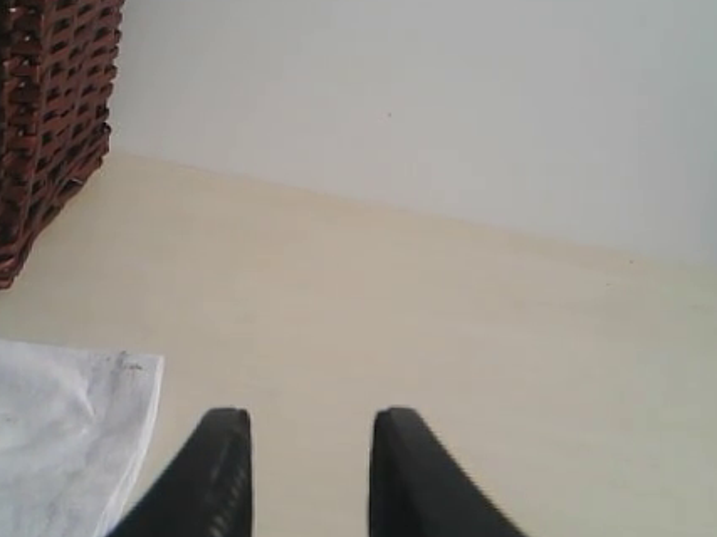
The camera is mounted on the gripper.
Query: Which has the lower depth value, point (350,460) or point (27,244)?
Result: Comparing point (350,460) and point (27,244), the smaller distance from the camera belongs to point (350,460).
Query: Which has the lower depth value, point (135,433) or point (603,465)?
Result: Comparing point (135,433) and point (603,465), the smaller distance from the camera belongs to point (135,433).
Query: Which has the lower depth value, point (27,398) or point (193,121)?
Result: Comparing point (27,398) and point (193,121), the smaller distance from the camera belongs to point (27,398).
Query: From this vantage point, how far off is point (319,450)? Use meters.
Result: Seen from the camera, point (319,450) lies at a depth of 0.414 metres.
